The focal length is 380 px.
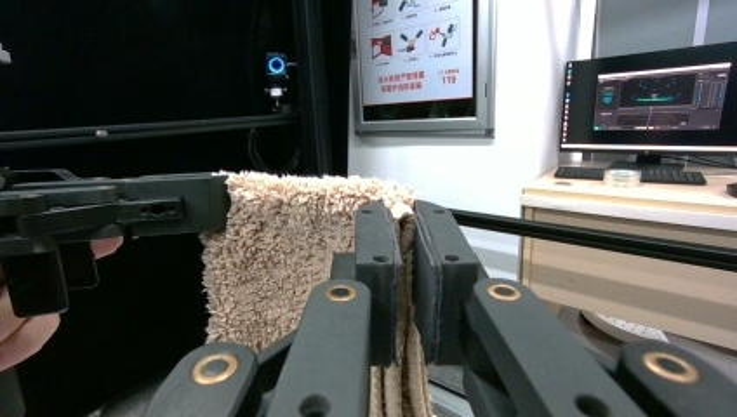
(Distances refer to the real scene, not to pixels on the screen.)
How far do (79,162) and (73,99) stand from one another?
167mm

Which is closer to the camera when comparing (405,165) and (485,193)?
(485,193)

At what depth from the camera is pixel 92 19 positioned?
39.92 inches

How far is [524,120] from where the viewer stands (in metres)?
1.263

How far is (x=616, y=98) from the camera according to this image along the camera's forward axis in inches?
54.96

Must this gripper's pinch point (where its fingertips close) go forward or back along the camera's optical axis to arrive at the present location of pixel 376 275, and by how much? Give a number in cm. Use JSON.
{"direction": "back", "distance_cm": 3.4}

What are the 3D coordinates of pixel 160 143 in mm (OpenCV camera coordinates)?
(-653, -205, 1186)

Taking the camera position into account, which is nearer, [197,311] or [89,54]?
[89,54]

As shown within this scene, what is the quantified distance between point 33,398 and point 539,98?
195.6 centimetres

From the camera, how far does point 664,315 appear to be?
44.82 inches

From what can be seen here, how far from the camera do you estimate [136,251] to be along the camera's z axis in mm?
1326

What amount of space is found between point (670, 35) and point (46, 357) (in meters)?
2.435

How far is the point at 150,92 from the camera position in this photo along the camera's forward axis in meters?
1.138

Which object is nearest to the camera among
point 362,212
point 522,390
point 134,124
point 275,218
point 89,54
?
point 522,390

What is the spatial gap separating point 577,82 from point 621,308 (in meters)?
0.857

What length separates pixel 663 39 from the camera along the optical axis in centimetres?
141.6

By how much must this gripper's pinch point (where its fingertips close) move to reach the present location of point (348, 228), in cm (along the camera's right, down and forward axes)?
(-1.7, 0.2, 4.9)

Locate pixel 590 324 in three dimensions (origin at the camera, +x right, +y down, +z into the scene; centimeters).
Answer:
(101.2, 52.8, 170.8)

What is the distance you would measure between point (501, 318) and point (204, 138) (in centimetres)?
138.1

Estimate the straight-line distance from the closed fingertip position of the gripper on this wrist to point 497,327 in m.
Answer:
0.055

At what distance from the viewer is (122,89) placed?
3.556ft

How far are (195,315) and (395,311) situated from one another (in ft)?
5.528

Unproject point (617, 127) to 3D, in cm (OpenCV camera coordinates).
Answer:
(94.4, -30.4, 141.6)

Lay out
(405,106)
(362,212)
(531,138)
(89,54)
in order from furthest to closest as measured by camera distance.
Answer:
(405,106)
(531,138)
(89,54)
(362,212)

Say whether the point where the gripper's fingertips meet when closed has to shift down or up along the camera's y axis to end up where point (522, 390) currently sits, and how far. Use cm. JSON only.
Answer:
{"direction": "down", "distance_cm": 1.8}

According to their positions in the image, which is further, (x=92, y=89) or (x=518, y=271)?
(x=518, y=271)

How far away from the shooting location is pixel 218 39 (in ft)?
4.176
